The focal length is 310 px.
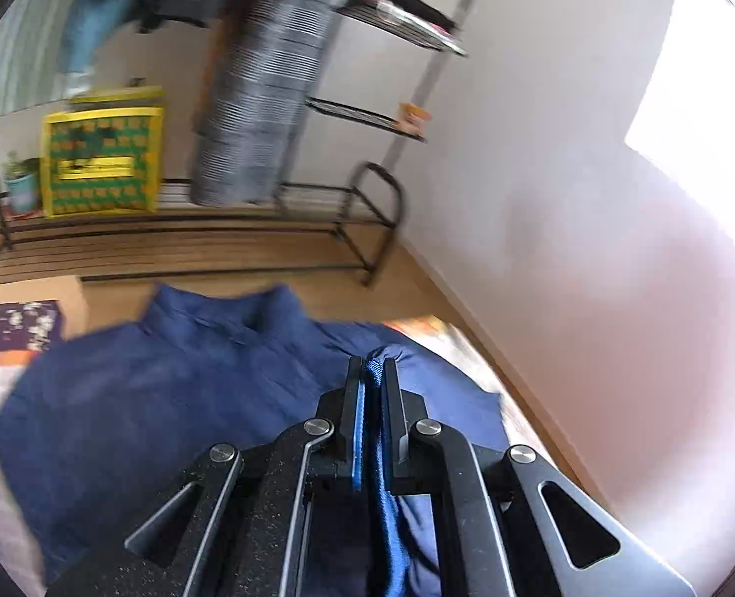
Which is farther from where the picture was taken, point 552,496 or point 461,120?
point 461,120

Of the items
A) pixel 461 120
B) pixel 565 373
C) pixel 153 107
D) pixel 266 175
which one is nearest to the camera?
pixel 153 107

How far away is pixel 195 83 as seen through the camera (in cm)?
61.2

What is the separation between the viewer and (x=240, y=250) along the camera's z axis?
98.8 centimetres

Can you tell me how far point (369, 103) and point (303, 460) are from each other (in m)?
1.321

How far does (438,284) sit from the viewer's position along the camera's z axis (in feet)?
4.292

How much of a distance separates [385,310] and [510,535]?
39.99 inches

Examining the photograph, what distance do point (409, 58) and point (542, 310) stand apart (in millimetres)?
1127

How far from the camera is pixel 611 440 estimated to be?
686 mm

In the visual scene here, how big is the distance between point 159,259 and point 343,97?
2.964 feet

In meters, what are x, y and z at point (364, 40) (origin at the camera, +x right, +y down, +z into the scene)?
(-0.014, -0.976, 0.853)

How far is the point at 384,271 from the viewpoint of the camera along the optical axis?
4.087 ft

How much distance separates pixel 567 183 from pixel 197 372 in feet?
3.551

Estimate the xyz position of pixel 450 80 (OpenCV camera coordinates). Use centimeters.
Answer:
(37.4, -98.0, 108.7)

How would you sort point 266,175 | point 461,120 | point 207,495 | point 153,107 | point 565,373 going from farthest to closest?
point 461,120 > point 565,373 > point 266,175 > point 153,107 > point 207,495

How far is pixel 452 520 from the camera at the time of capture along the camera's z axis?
49 millimetres

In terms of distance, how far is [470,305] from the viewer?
46.50 inches

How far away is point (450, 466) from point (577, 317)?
1001 mm

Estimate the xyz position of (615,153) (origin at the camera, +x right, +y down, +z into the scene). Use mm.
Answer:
(770, -445, 631)

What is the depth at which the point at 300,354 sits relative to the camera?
1.224 feet

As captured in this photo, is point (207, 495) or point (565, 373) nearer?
point (207, 495)

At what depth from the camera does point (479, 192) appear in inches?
43.01
